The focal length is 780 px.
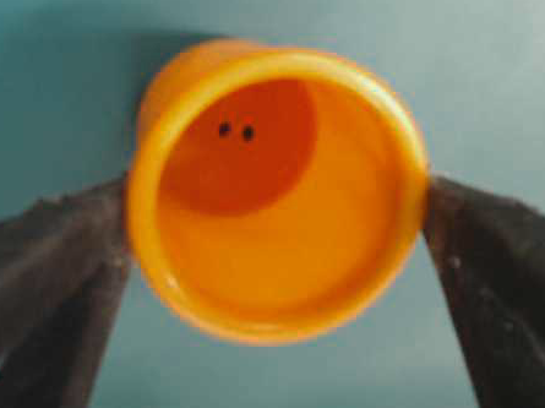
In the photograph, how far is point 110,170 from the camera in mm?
207

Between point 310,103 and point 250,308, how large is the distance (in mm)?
67

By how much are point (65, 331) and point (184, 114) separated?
4.4 centimetres

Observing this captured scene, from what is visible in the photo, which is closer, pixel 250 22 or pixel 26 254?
pixel 26 254

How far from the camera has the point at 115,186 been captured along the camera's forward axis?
0.516ft

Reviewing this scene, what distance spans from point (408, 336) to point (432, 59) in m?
0.088

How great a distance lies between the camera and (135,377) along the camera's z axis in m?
0.228

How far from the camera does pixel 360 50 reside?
0.214 m

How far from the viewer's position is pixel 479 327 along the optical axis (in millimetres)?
135

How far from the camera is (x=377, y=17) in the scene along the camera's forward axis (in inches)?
8.37

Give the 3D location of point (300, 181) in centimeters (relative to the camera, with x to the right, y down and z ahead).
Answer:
(0.8, -0.6, 21.3)

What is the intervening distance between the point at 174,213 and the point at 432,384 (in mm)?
113

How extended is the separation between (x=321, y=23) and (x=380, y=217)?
0.220ft

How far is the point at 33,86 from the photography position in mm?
195

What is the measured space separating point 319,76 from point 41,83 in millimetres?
85

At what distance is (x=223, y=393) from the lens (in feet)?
0.780

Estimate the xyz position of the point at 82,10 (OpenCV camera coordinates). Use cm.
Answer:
(-4.7, -4.8, 19.2)

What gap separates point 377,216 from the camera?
6.61 inches

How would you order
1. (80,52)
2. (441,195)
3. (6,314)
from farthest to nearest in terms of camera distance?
1. (80,52)
2. (441,195)
3. (6,314)

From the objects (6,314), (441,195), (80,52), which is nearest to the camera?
(6,314)

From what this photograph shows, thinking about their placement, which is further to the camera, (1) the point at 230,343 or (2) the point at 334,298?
(1) the point at 230,343

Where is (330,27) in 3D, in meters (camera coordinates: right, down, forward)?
(0.016, -0.048, 0.210)

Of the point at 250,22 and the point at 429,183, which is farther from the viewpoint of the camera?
the point at 250,22
